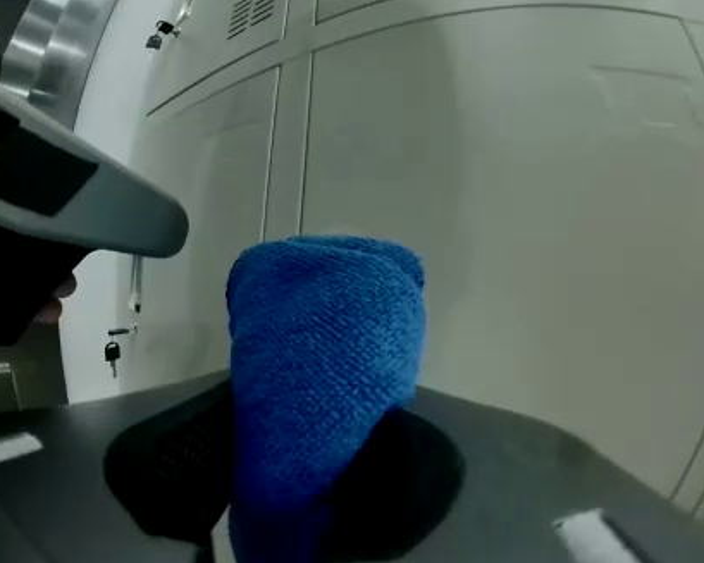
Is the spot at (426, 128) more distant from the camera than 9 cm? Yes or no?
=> Yes.
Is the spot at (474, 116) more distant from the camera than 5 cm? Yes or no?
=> Yes.
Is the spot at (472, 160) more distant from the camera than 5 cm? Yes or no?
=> Yes.
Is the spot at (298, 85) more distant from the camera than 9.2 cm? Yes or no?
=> Yes.
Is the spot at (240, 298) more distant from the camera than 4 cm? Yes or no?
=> Yes.
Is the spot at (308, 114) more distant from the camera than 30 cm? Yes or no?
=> No.
